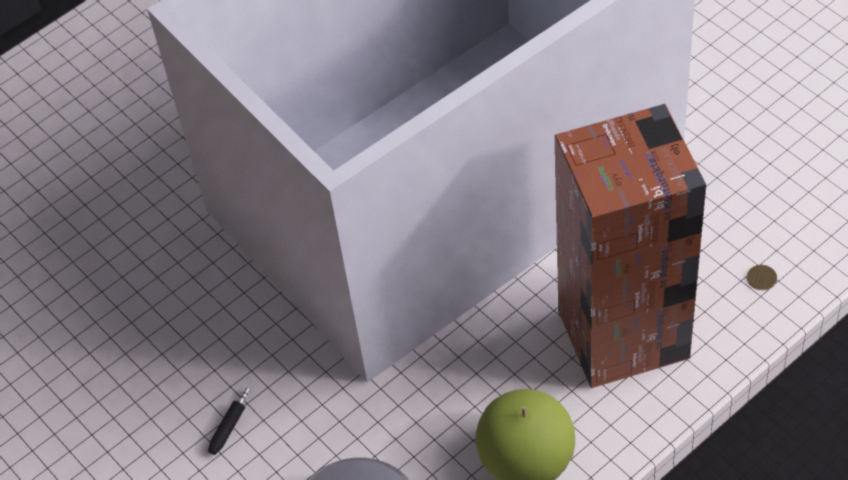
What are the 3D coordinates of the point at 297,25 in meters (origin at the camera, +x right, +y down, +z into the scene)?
(-0.089, -0.151, 1.218)

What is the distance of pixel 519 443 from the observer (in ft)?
3.63

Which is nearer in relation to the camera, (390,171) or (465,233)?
(390,171)

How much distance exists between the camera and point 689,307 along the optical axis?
1.14 m

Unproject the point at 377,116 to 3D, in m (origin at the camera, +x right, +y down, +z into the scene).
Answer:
(-0.036, -0.096, 1.342)

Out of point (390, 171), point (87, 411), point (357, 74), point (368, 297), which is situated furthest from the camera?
point (357, 74)

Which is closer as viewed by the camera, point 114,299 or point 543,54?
point 543,54

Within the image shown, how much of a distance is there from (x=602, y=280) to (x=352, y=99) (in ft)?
1.03

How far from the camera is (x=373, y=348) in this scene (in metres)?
1.18

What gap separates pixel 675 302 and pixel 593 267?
89 mm

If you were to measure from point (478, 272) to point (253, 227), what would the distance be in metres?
0.16

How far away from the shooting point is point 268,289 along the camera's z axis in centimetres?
125.8

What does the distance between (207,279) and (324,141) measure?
0.478 ft

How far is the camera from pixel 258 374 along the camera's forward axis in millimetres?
1216

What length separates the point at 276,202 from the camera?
113.5cm

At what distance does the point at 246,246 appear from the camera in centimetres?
126.7

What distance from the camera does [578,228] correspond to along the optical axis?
107.5 centimetres
